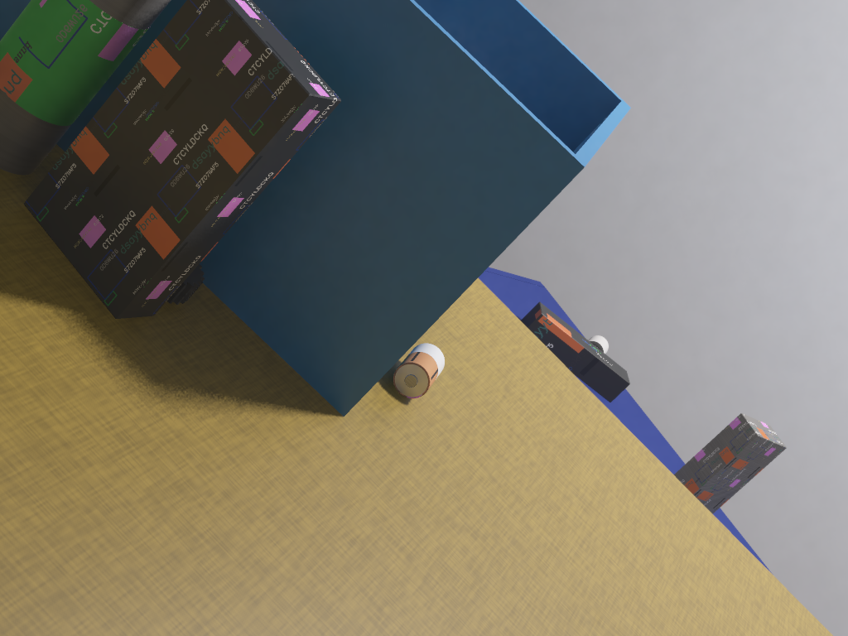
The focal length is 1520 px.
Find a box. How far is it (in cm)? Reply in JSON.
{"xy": [180, 152], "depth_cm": 82.2}
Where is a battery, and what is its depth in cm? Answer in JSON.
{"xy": [418, 371], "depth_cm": 103.8}
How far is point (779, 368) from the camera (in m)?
3.619
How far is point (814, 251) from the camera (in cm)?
360.6
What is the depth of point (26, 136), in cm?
87.0
